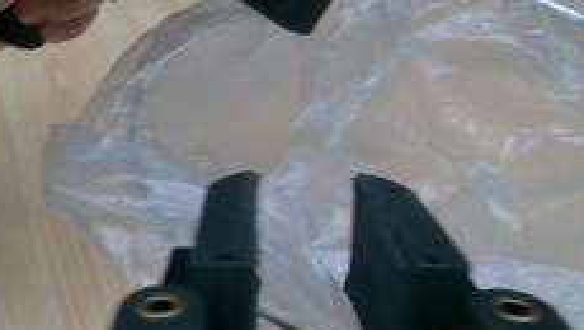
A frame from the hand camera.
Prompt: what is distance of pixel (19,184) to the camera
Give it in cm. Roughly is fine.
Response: 35 centimetres.

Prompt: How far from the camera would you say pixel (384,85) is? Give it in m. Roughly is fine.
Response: Pixel (384,85) sits about 0.21 metres away.

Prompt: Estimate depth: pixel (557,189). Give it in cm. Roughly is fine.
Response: 19 centimetres from the camera.

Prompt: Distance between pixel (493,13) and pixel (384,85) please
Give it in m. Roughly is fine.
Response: Somewhere around 0.05 metres.

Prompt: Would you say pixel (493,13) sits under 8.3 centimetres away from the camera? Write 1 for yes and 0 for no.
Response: 0

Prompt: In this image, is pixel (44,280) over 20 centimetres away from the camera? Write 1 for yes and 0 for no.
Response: 1

